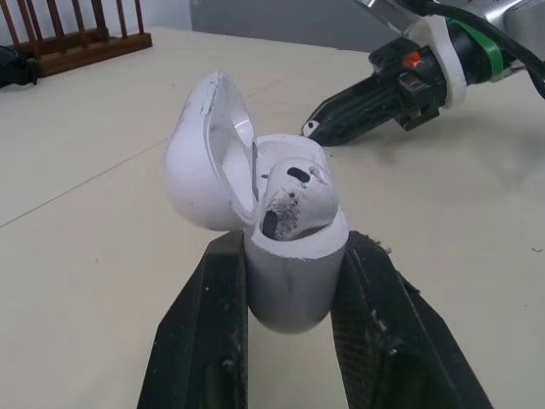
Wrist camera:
the surface at (x=228, y=211) z distance from camera - 0.071 metres
the surface at (x=51, y=234) camera depth - 0.221 metres
closest to lens, the surface at (x=383, y=78) or the surface at (x=338, y=343) - the surface at (x=338, y=343)
